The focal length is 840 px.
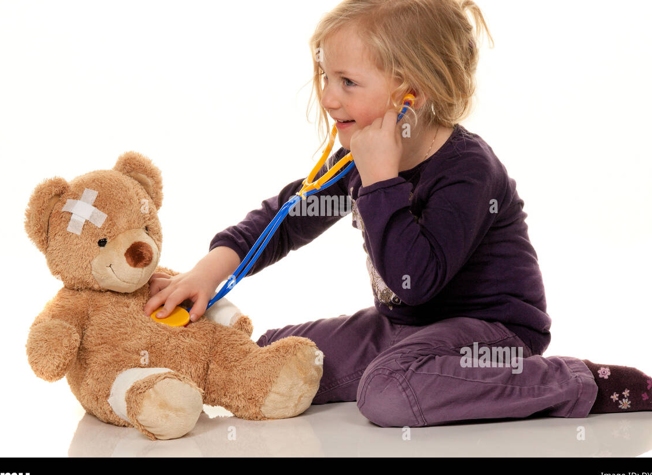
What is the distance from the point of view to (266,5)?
2.34 m

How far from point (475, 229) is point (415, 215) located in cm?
12

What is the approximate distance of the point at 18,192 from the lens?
7.67 ft

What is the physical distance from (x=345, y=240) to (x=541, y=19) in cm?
84

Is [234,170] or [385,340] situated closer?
[385,340]

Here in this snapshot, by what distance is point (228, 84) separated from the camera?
2352 millimetres

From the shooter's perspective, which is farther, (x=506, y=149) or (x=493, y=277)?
(x=506, y=149)

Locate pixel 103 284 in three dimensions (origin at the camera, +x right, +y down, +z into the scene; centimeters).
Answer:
(-31, 7, 119)

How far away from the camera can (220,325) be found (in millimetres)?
1267

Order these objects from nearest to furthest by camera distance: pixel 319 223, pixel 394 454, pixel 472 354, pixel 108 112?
pixel 394 454
pixel 472 354
pixel 319 223
pixel 108 112

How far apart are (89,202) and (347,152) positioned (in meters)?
0.45

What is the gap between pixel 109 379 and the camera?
3.74 feet

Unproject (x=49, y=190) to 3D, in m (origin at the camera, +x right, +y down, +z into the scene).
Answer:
(-0.38, -0.06, 1.16)

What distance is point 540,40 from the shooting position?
7.87 ft

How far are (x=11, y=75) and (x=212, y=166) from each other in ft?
2.04

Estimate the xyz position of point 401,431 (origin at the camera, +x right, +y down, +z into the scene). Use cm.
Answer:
(10, 26, 115)

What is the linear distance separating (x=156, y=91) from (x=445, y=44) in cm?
122

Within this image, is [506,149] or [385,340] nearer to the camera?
[385,340]

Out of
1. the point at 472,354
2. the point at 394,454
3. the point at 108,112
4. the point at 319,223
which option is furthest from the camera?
the point at 108,112

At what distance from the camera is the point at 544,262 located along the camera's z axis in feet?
7.56

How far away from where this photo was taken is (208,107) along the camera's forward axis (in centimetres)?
235

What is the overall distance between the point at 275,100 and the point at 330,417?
1300mm

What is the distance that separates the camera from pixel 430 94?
4.21 feet
